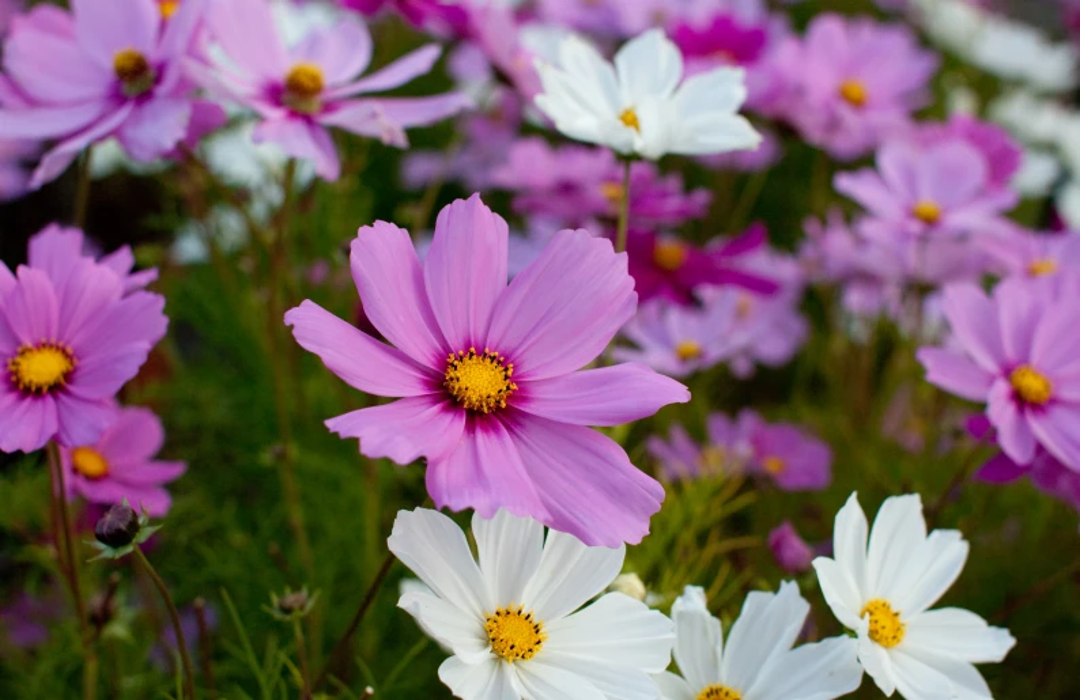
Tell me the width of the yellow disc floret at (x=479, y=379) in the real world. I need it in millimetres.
About 14 millimetres, judging by the image.

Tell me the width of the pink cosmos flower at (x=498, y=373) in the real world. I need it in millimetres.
About 79 millimetres, judging by the image.

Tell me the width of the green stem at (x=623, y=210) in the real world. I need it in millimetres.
About 2 millimetres, judging by the image.

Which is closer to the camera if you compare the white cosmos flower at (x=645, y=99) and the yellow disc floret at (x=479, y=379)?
Pretty sure it's the yellow disc floret.

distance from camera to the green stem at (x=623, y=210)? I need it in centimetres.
Maybe 35.7 centimetres.

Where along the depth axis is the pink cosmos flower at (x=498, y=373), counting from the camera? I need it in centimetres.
30.7 centimetres from the camera.

